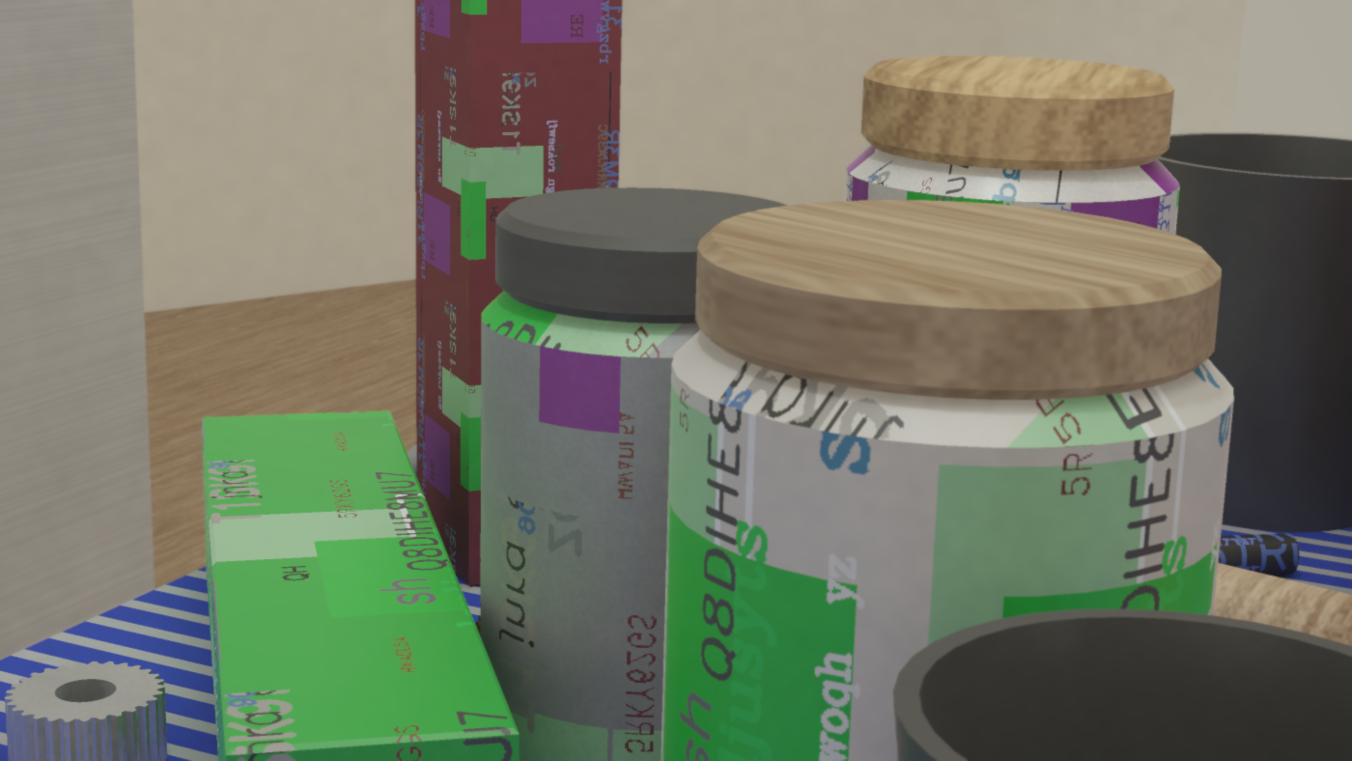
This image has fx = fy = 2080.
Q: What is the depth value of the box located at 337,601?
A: That's 388 millimeters.
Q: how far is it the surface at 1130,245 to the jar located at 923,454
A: roughly 58 millimeters
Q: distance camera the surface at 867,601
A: That's 284 millimeters.
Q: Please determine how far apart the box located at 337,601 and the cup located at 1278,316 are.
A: Somewhere around 281 millimeters.
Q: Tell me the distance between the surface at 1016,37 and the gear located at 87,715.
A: Around 4898 millimeters, point to point.
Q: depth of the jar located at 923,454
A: The camera is 277 millimeters from the jar located at 923,454.
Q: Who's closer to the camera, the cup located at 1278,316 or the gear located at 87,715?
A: The gear is nearer.
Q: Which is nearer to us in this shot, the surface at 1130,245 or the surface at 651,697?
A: Going with the surface at 1130,245.
